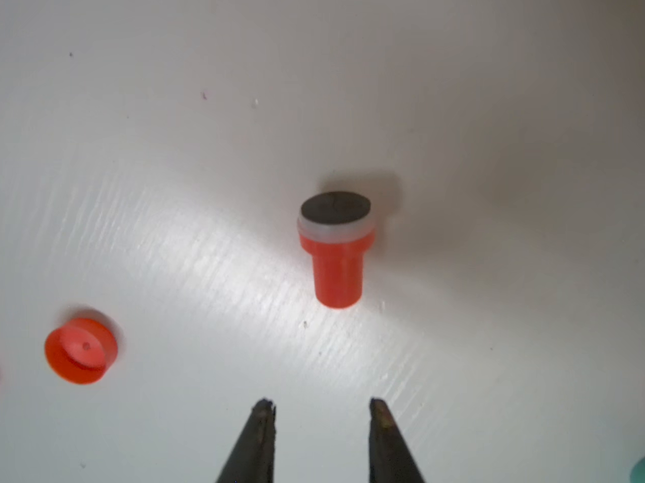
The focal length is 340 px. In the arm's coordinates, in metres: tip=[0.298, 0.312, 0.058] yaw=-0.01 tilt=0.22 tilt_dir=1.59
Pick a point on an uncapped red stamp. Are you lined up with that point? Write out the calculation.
Uncapped red stamp: at (335, 253)
Where the gripper would land: (324, 329)
Gap right in the image: about 0.004 m
Gap up in the image: about 0.038 m
Image right, in the arm's axes = (cos(yaw), sin(yaw)) = (cos(-0.01), sin(-0.01)) = (1.000, -0.010)
Image up, in the arm's axes = (-sin(yaw), cos(yaw)) = (0.010, 1.000)
Move = gap right * image right + gap up * image up = 0.004 * (1.000, -0.010) + 0.038 * (0.010, 1.000) = (0.004, 0.038) m
Target = tip + move = (0.298, 0.312) + (0.004, 0.038) = (0.302, 0.350) m
Distance to move = sqrt(0.004^2 + 0.038^2) = 0.038 m
Lined up (within 0.02 m)? 0.038 >= 0.02, so no
